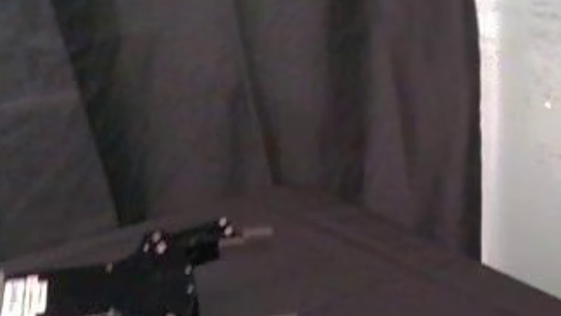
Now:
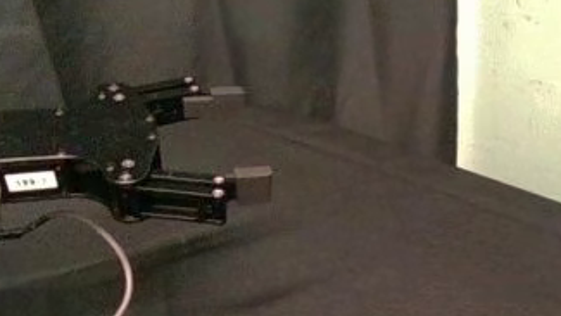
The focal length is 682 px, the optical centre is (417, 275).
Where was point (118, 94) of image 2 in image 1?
[160, 243]
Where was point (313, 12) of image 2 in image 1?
[342, 96]
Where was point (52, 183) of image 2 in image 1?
out of view
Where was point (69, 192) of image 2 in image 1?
out of view
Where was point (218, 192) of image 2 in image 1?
out of view
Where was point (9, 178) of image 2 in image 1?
out of view
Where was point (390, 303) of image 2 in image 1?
out of view
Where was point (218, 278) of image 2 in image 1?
out of view
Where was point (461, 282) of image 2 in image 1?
out of view
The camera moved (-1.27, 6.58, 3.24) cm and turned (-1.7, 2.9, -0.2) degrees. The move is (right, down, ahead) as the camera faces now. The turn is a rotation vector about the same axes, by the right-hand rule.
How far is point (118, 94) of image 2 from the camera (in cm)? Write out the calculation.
Match in image 1: (160, 243)
Lens distortion: small
Without the rotation = (160, 243) rotated by (1.7, -2.9, 0.2) degrees = (119, 221)
Shift in y = 221 − 94 = 127 px
Pixels from centre = 221 − 275 = -54 px
Depth = (focal length × move down − pixels from centre × move ahead) ÷ shift = (682 × 6.58 − (-54) × 3.24) ÷ 127 = (4487.56 − (-174.96)) ÷ 127 = 4662.52 ÷ 127 = 36.7 cm
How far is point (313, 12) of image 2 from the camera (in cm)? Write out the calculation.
Match in image 1: (342, 96)
Lens distortion: small
Without the rotation = (342, 96) rotated by (1.7, -2.9, 0.2) degrees = (307, 73)
Shift in y = 73 − 12 = 61 px
Pixels from centre = 73 − 275 = -202 px
Depth = (focal length × move down − pixels from centre × move ahead) ÷ shift = (682 × 6.58 − (-202) × 3.24) ÷ 61 = (4487.56 − (-654.48)) ÷ 61 = 5142.04 ÷ 61 = 84.3 cm
